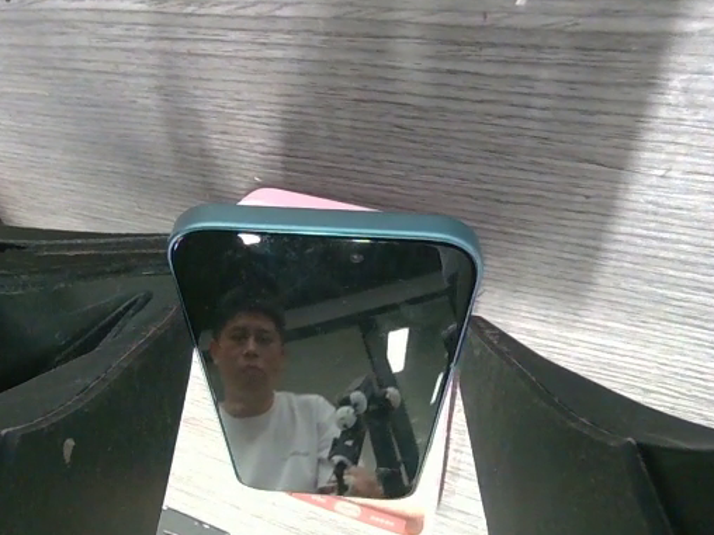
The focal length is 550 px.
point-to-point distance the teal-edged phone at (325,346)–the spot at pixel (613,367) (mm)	86
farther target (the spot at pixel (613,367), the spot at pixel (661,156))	spot at pixel (613,367)
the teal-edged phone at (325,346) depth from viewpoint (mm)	144
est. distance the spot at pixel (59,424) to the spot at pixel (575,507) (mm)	74
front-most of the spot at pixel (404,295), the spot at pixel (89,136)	spot at pixel (404,295)
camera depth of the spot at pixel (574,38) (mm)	122
